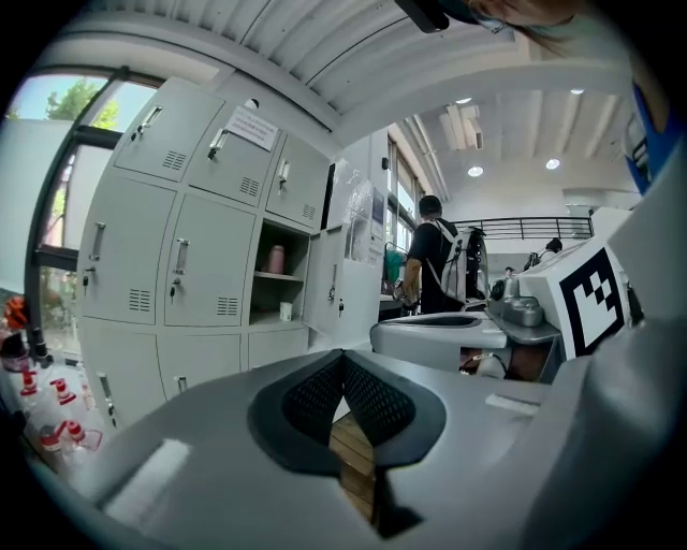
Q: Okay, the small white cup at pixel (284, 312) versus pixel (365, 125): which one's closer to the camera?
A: The small white cup at pixel (284, 312)
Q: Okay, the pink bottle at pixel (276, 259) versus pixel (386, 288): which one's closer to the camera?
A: The pink bottle at pixel (276, 259)
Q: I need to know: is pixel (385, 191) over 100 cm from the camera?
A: Yes
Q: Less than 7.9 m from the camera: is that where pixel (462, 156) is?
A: Yes
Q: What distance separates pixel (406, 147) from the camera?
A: About 364.2 cm
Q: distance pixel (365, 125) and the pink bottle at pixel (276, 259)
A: About 162.8 cm
